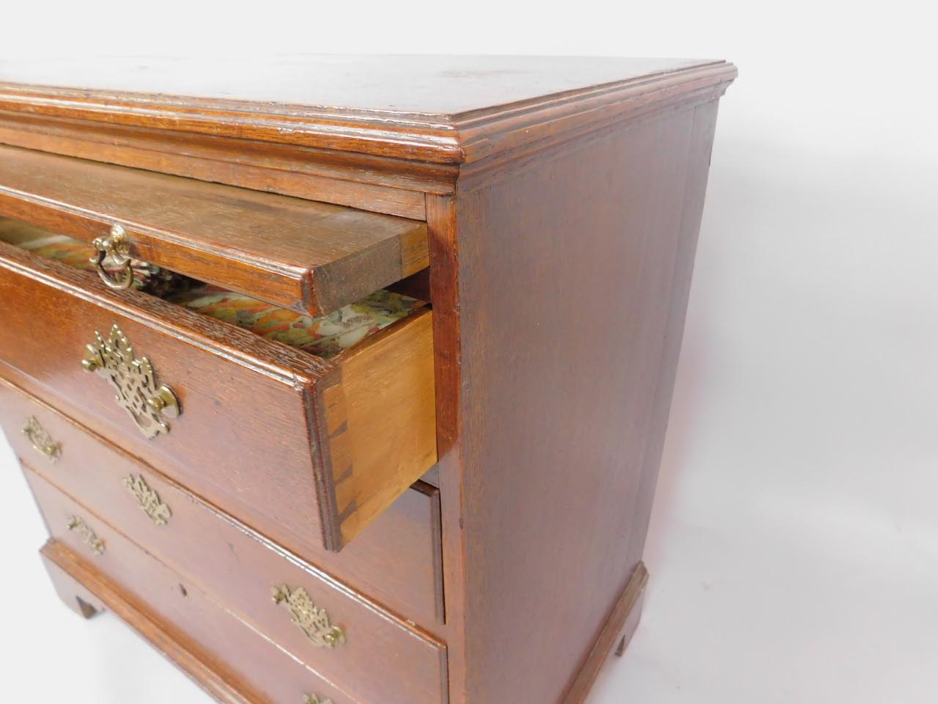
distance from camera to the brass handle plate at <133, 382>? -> 64.6 cm
